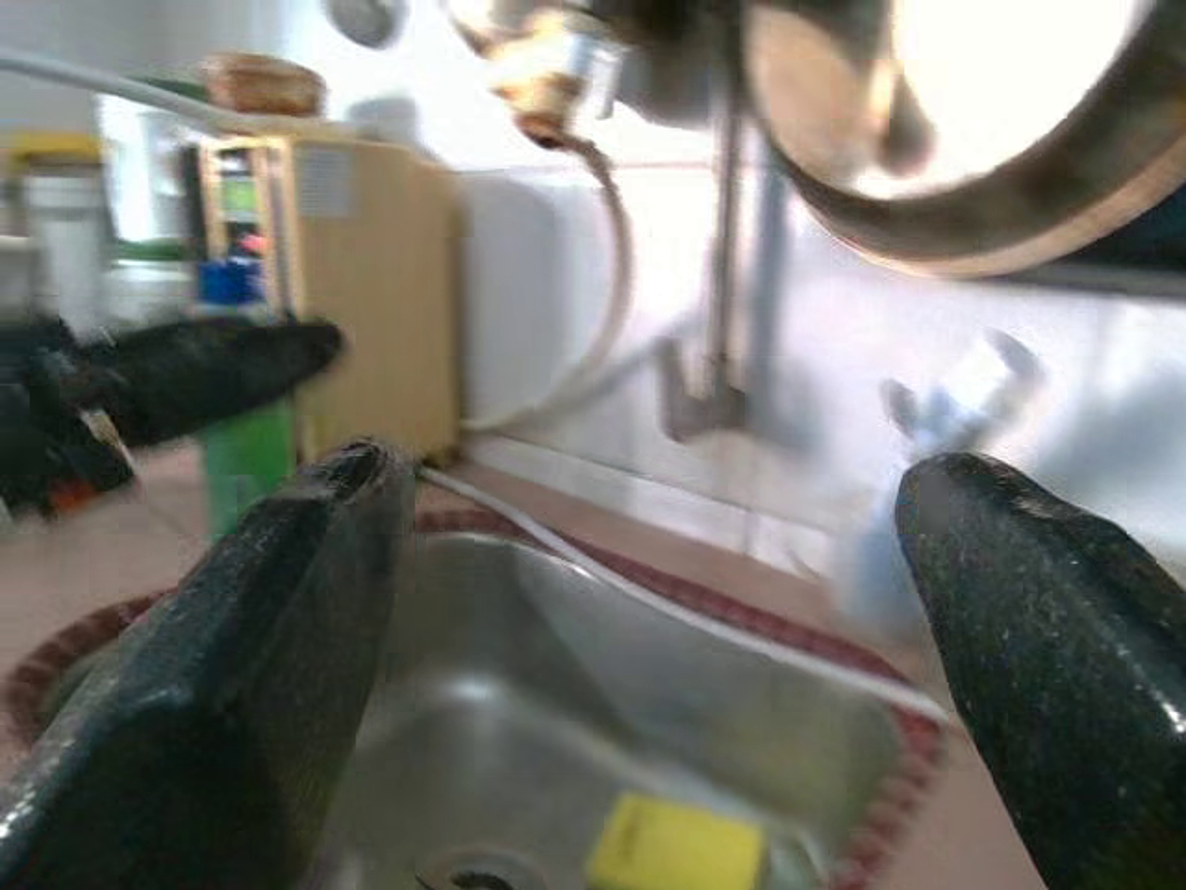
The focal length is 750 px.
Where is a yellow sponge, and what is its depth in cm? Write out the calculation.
Position in the image: (660, 844)
Opposite edges: (599, 841), (762, 841)
Size in pixels = 762 - 599 = 163 px
Real size: about 10.2 cm
Distance = focal length * real size / size in pixels = 750 * 10.2 / 163 = 46.9 cm
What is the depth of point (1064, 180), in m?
0.338
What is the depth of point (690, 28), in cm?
50.4
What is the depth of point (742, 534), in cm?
56.5
